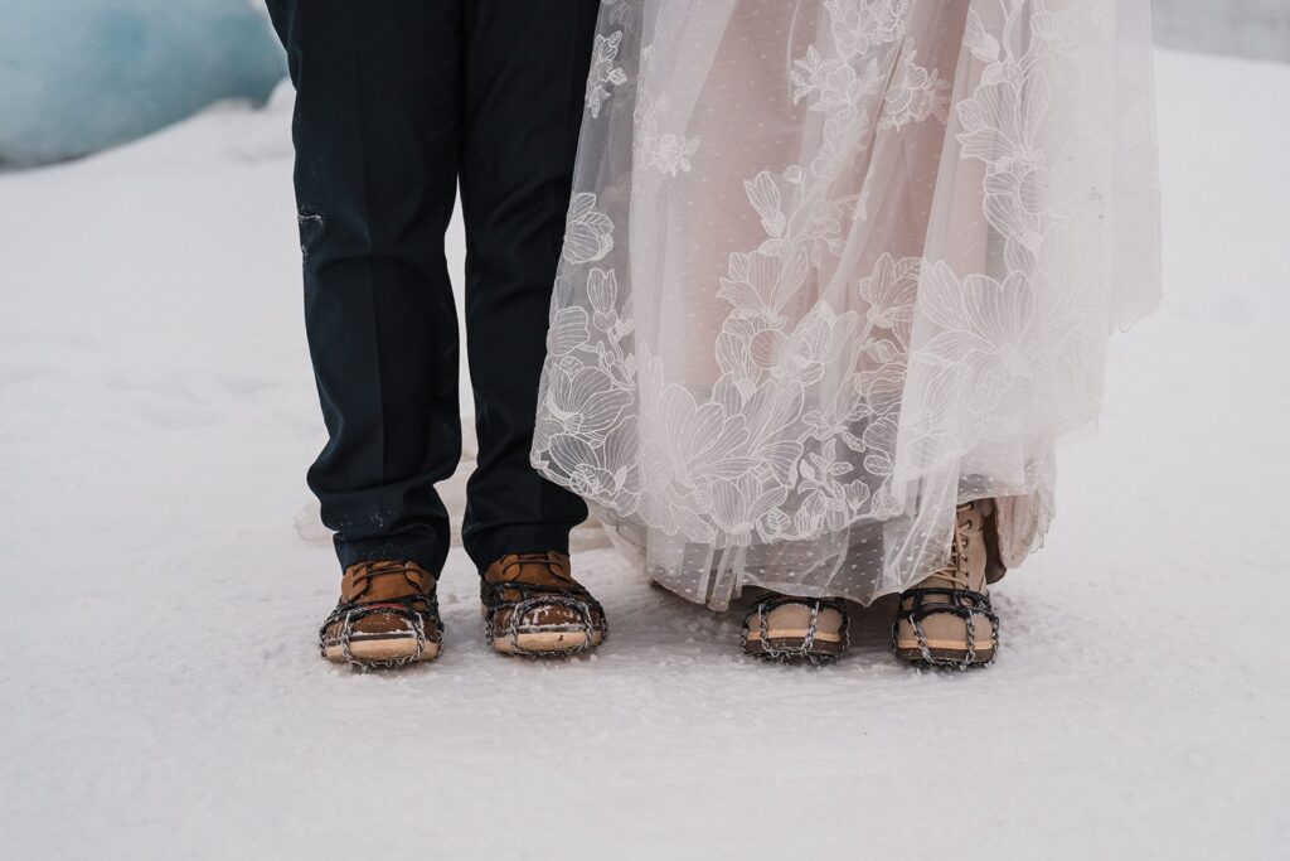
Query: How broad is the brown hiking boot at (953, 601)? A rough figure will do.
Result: 0.1 m
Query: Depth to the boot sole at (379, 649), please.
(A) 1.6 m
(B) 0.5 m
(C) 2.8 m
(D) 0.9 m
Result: A
